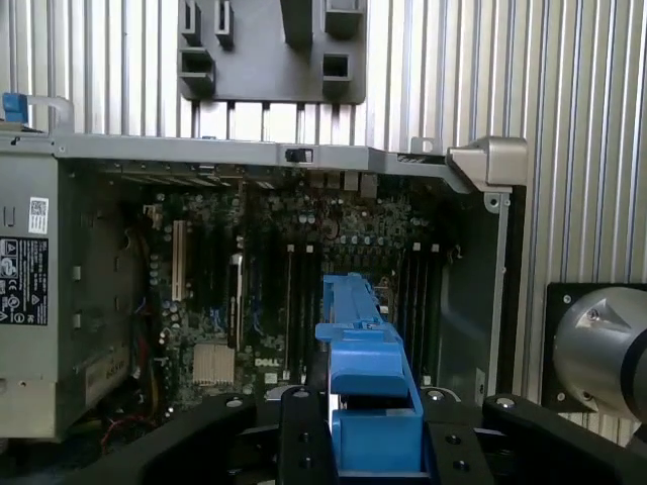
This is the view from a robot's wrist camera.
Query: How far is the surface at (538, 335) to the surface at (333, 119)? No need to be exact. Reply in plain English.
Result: Somewhere around 14 in.
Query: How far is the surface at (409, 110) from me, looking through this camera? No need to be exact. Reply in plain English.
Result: The surface at (409, 110) sits about 18 in away.
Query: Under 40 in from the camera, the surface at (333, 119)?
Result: yes
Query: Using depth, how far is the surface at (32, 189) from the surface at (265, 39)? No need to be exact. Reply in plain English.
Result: My estimate is 11 in.
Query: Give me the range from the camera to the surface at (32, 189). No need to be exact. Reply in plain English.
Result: Estimated at 11 in.
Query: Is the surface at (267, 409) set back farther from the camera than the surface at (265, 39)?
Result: no
